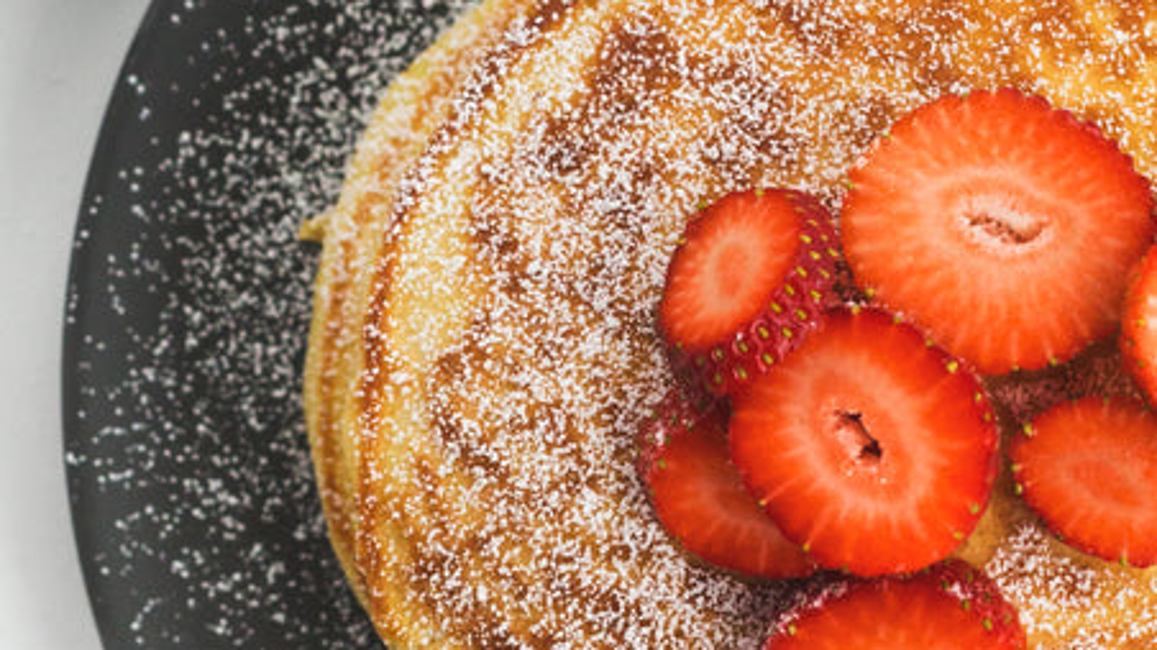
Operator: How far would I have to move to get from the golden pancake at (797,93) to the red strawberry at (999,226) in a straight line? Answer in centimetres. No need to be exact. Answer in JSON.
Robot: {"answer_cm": 4}
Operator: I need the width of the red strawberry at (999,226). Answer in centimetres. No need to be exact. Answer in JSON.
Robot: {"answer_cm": 4}
